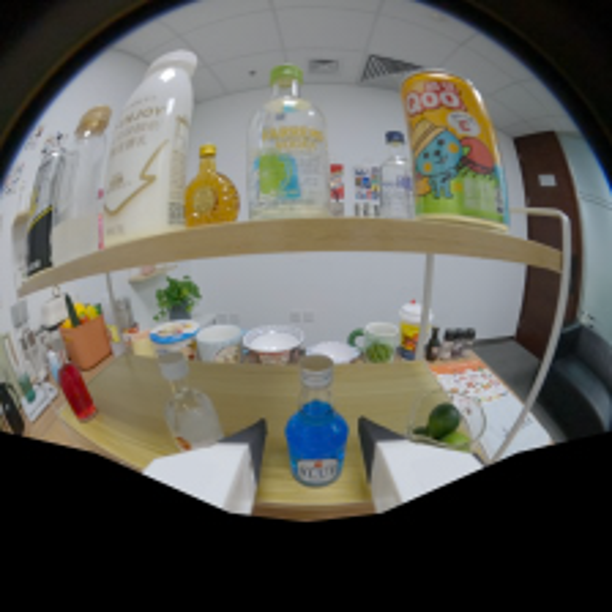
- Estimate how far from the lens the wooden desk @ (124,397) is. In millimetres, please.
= 216
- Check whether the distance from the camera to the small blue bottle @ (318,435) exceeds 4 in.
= Yes.
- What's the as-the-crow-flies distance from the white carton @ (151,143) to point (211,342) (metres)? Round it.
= 0.49
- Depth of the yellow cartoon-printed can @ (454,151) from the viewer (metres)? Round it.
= 0.07
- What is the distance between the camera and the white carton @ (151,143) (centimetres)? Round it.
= 8
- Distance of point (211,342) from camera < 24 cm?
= No.
